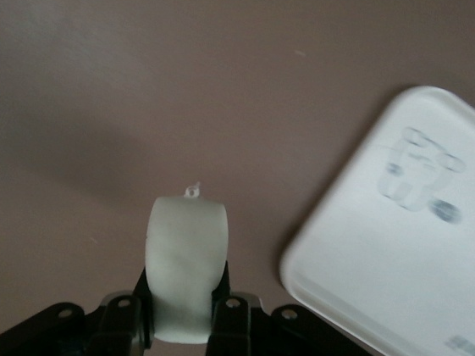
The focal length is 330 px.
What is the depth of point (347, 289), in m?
0.30
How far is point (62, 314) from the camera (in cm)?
10.8
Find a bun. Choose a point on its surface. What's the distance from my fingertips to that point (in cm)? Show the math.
Where the fingertips would meet: pixel (186, 291), depth ≈ 16.4 cm
Bun: pixel (185, 266), depth ≈ 13.2 cm
Forward = object depth - fingertip depth = 13.2 - 16.4 = -3.2 cm
Right of the fingertips ≈ 0.2 cm
Down from the fingertips ≈ -2.2 cm
Distance = √(forward² + right² + down²) = √((-3.2)² + 0.2² + (-2.2)²) = 3.9 cm
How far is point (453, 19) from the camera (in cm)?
28.1
